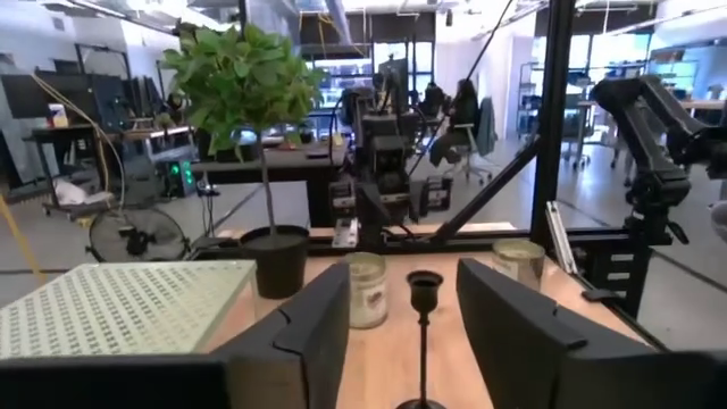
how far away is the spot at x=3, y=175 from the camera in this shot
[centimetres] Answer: 347.2 centimetres
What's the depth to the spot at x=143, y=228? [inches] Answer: 94.3 inches
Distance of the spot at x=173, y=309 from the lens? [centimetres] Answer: 35.0 centimetres
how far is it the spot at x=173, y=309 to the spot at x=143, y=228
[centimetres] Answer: 241.2 centimetres
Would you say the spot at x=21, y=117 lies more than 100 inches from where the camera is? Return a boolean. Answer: true
